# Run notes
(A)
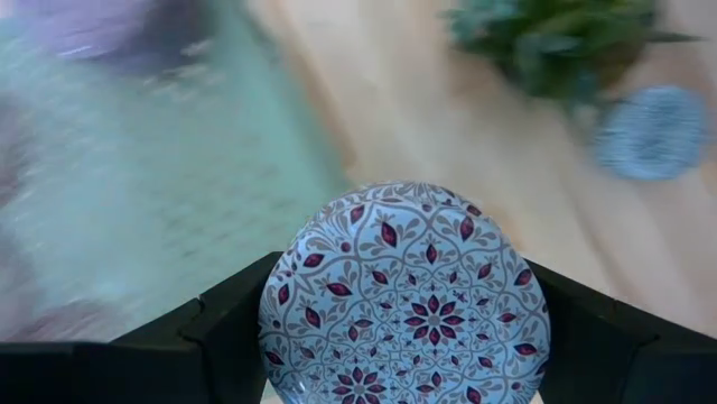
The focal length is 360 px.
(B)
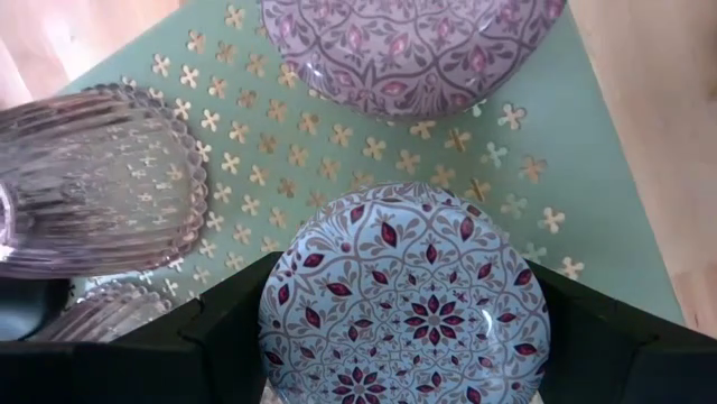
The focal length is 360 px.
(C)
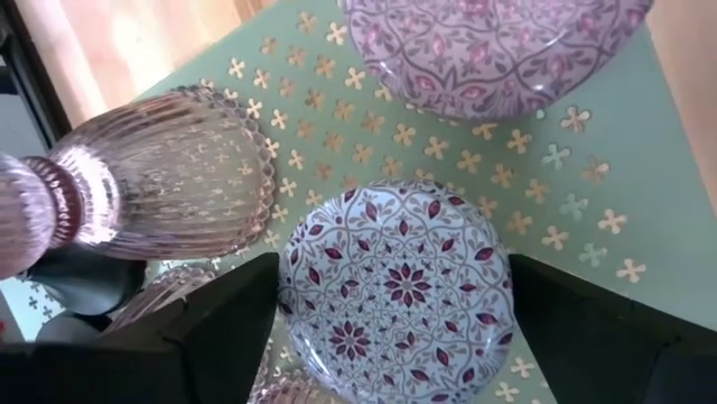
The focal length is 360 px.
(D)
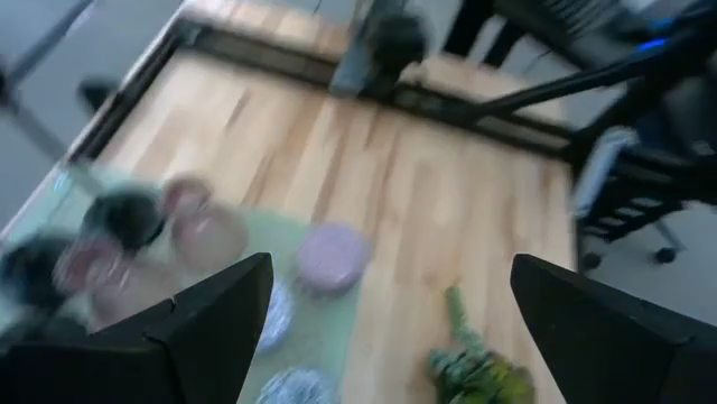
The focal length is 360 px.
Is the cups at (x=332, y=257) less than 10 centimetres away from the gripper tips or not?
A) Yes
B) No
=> B
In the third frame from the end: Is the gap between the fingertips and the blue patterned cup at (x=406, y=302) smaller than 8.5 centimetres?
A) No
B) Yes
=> B
